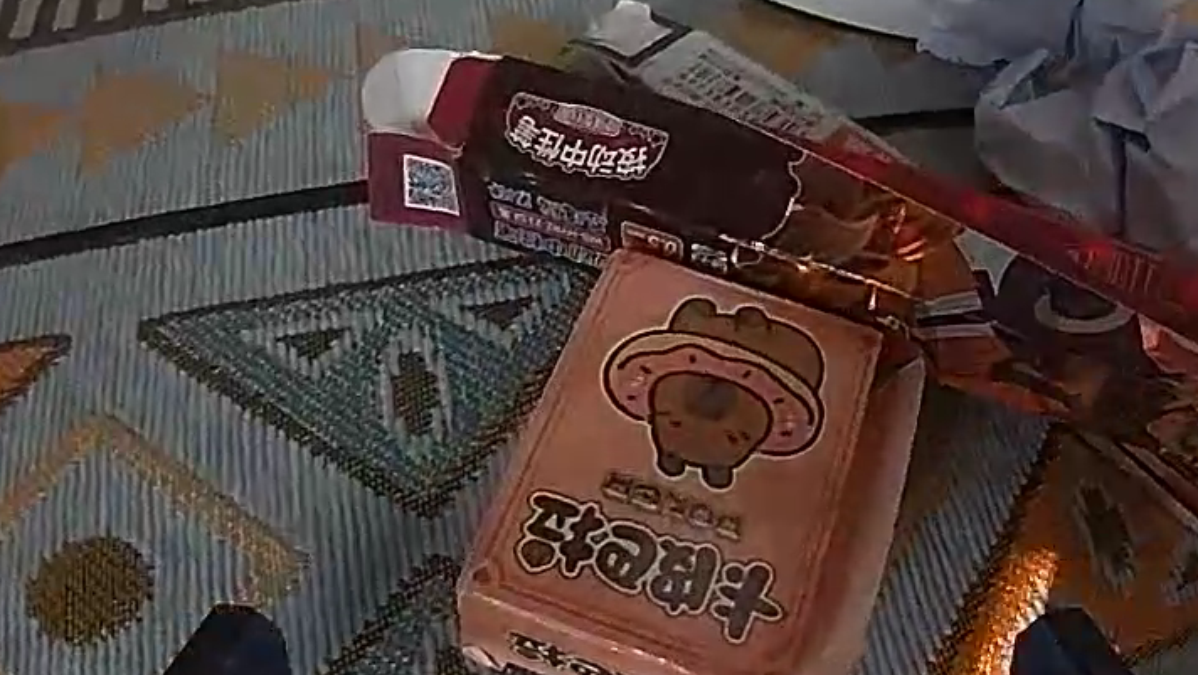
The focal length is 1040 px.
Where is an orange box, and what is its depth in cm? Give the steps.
Pixel: (683, 539)
Endpoints: (520, 439), (884, 569)
Apparent size = sqrt((884 - 520)^2 + (569 - 439)^2) = 387 px
Physical size: about 4.8 cm
Depth = focal length * physical size / apparent size = 1040 * 4.8 / 387 = 12.9 cm
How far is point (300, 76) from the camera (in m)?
0.185
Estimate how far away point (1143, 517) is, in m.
0.149
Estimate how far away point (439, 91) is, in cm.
15.5
